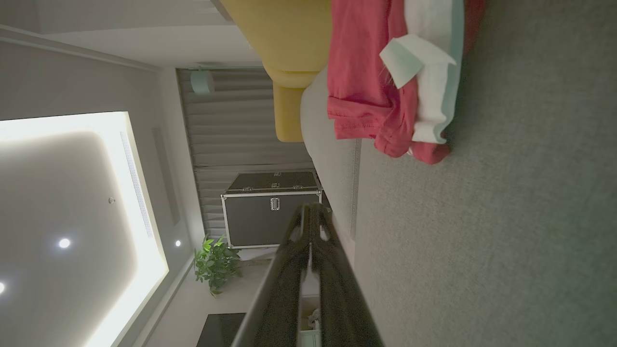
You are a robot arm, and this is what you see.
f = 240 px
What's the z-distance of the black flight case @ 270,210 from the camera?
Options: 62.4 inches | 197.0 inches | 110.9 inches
110.9 inches

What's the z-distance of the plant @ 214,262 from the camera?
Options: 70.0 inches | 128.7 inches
128.7 inches

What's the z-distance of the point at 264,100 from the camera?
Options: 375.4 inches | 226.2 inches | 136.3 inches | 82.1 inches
136.3 inches

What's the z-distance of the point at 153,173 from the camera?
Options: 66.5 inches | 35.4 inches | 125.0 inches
125.0 inches

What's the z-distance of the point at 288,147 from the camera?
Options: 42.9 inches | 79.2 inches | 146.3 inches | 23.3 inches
146.3 inches

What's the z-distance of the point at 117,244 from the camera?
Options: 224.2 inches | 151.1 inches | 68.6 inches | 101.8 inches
101.8 inches

